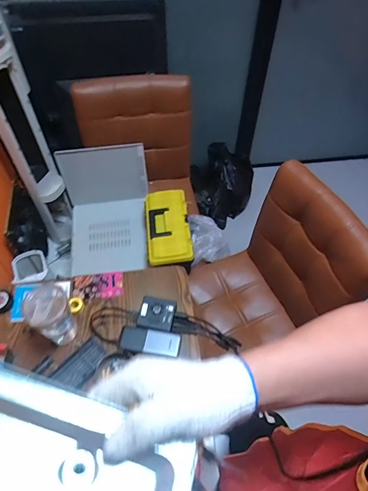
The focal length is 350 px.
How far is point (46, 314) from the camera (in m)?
0.719
